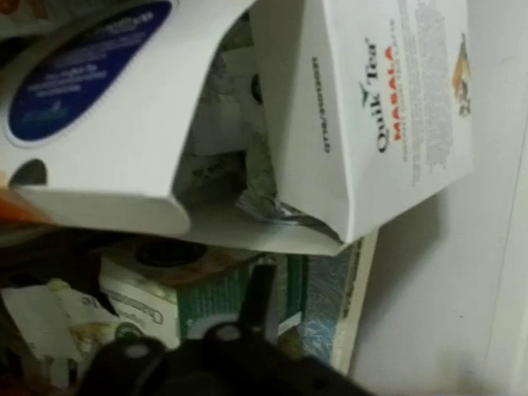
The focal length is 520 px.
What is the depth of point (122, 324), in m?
0.307
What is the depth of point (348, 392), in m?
0.089
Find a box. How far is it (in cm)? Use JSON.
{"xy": [173, 281], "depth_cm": 28.1}
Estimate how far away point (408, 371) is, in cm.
45.6
